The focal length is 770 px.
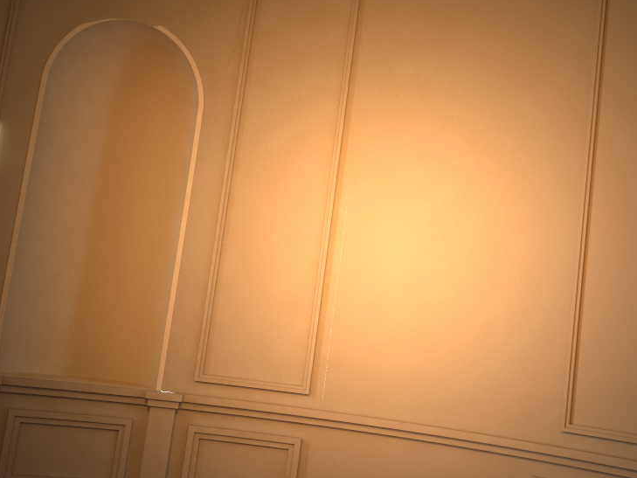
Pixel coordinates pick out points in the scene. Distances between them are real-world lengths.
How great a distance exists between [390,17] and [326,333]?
6.73ft

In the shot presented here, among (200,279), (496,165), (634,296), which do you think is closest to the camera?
(634,296)

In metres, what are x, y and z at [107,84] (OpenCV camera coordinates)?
(-1.39, -1.03, 5.32)

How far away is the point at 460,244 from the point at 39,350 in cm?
272

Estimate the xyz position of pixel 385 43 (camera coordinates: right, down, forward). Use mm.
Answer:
(432, -1251, 4964)

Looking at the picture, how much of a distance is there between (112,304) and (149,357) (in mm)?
470

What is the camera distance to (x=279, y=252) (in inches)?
192

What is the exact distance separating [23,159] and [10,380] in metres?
1.29

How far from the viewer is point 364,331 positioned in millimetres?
4692

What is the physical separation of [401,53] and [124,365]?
2.69 m

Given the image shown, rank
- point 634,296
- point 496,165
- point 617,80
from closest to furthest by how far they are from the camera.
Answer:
point 634,296 → point 617,80 → point 496,165

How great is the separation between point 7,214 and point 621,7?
3.74m

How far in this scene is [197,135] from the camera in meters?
4.98

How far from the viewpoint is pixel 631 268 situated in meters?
3.99

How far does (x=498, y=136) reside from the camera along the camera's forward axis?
4.59 m

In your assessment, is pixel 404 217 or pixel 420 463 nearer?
pixel 420 463

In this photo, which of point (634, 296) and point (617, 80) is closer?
point (634, 296)

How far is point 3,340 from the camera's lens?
4716 mm

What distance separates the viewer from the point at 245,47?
5.04 meters

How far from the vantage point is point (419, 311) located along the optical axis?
4.60 m

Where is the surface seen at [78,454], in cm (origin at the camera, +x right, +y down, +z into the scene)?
(-141, 127, 466)

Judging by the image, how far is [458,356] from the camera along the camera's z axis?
14.6 ft
